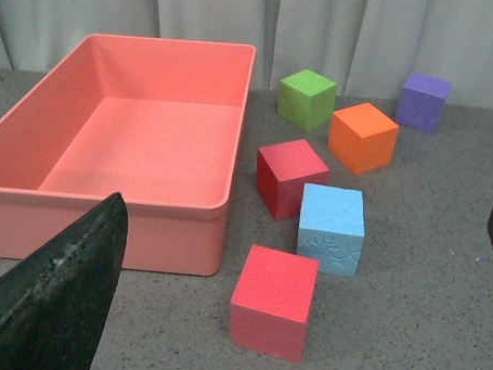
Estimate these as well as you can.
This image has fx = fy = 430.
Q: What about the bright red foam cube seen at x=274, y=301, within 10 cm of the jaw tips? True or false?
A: false
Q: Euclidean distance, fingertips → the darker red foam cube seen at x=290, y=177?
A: 348 mm
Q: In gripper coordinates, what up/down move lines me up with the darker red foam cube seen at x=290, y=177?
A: down by 199 mm
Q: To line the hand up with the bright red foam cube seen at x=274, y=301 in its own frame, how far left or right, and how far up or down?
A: left by 2 mm, then down by 210 mm
